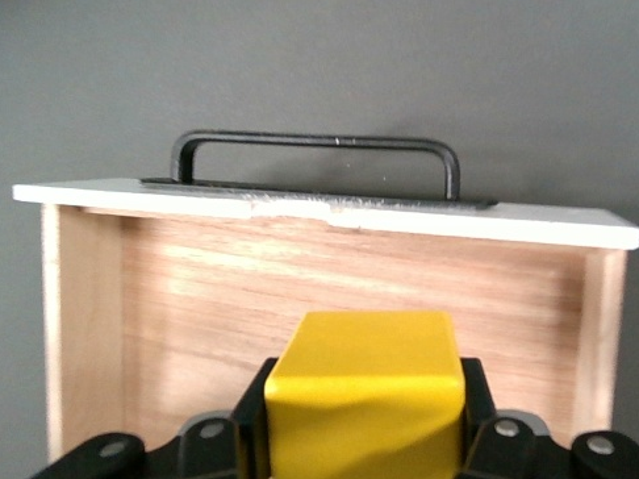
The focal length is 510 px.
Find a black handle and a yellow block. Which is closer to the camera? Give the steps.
Black handle: pixel (186, 146), depth ≈ 28.6 cm
Yellow block: pixel (367, 386), depth ≈ 12.2 cm
Compare the depths: 12.2 < 28.6
Closer to the camera: yellow block
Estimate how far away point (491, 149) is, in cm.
38.8
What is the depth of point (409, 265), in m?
0.303
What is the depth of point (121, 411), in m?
0.348
